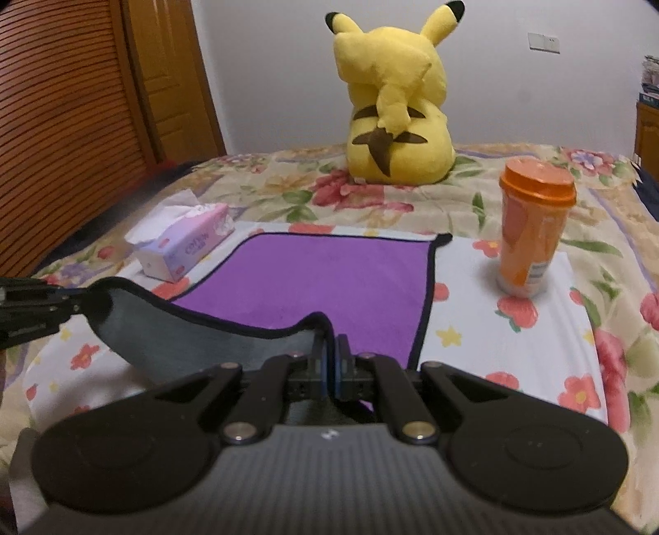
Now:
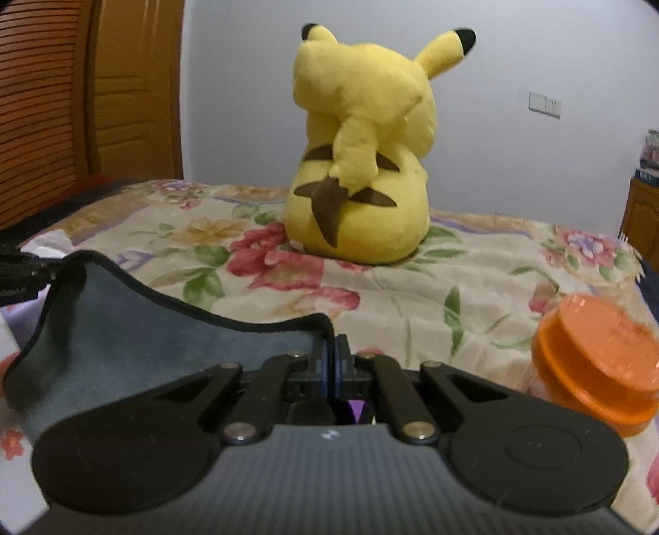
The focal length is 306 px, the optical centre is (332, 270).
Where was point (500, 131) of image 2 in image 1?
[508, 72]
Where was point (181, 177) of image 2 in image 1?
[226, 156]
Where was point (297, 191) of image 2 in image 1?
[354, 141]
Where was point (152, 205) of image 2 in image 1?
[226, 175]
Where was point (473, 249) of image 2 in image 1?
[490, 168]
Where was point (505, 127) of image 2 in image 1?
[512, 68]
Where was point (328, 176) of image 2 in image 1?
[377, 127]
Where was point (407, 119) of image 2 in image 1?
[424, 80]
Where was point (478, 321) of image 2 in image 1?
[496, 210]
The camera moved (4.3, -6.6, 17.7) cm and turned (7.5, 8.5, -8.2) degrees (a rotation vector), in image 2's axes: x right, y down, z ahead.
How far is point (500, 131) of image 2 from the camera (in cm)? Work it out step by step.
In image 1: (508, 72)
Lens distortion: too large to triangulate
Depth ≈ 113.0 cm
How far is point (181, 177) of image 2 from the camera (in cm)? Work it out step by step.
In image 1: (226, 156)
Lens distortion: too large to triangulate
Depth ≈ 169.3 cm
